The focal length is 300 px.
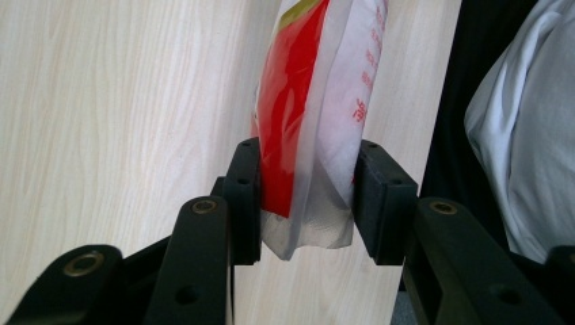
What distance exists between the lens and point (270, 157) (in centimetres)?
9.3

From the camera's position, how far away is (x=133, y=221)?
31.9cm

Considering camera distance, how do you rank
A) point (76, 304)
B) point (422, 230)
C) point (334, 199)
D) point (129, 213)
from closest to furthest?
1. point (76, 304)
2. point (422, 230)
3. point (334, 199)
4. point (129, 213)

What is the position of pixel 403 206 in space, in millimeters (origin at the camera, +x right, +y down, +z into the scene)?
(32, 12, 80)

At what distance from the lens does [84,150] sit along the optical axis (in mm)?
322

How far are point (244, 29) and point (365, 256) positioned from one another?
0.271 m

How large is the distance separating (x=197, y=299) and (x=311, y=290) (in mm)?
283

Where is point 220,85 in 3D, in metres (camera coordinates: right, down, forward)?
(-0.072, -0.082, 0.314)

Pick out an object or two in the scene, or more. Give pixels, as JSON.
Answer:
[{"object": "red-and-white film", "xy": [305, 136]}]

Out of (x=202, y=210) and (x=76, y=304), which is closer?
(x=76, y=304)

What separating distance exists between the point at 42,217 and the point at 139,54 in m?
0.210

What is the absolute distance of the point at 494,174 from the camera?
12.64 inches

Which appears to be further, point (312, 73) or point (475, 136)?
point (475, 136)

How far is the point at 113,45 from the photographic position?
0.321 metres

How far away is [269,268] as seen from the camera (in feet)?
1.017

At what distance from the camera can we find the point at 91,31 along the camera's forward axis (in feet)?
1.059

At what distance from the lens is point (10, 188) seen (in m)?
0.327

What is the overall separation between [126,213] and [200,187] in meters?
0.087
